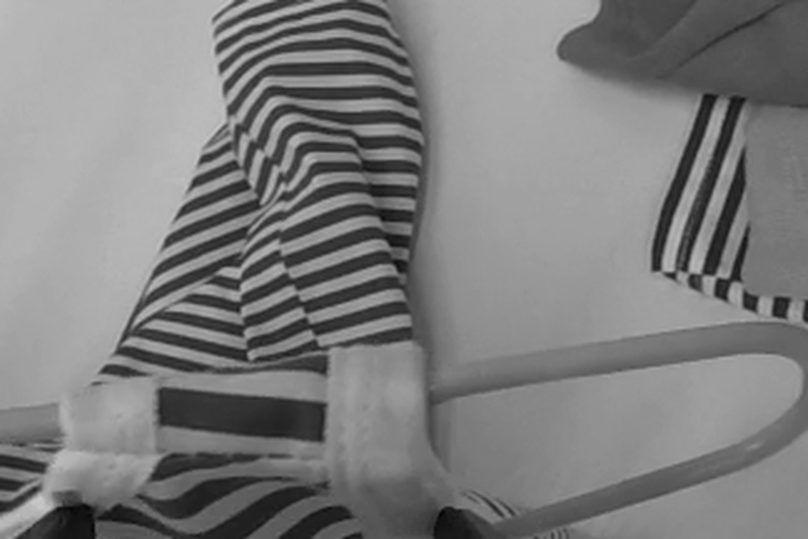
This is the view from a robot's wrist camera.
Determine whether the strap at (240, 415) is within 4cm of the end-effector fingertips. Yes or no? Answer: Yes
